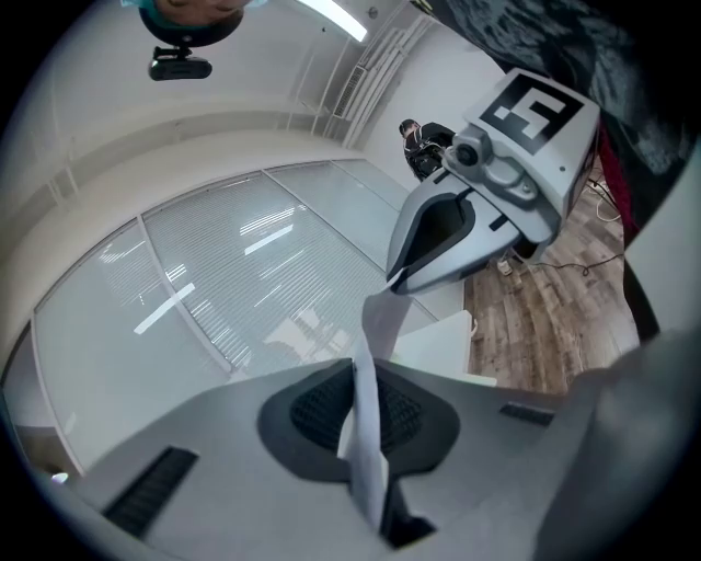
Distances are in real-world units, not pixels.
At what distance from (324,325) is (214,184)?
118.3 cm

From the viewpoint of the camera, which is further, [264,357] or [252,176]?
[252,176]

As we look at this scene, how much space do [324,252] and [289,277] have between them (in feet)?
0.931

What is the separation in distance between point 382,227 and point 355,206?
0.307 metres

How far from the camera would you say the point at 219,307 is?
1.933 ft

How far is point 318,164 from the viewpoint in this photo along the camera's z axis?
1568mm

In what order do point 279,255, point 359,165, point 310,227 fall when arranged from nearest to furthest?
point 279,255 < point 310,227 < point 359,165

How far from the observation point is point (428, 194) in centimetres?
11.9

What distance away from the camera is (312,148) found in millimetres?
1713

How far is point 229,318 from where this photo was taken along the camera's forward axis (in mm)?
589

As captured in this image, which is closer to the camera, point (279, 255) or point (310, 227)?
point (279, 255)

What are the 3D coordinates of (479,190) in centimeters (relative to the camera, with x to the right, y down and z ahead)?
(9.0, -6.4, 9.1)

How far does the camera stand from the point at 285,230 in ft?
3.086

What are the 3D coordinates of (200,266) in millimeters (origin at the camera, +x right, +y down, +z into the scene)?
(-704, -66, 620)

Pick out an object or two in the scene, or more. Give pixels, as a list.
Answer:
- paper (368, 439)

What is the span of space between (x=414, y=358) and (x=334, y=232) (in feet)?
3.110

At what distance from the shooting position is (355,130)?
6.605 feet

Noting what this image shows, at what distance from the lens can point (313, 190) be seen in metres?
1.272
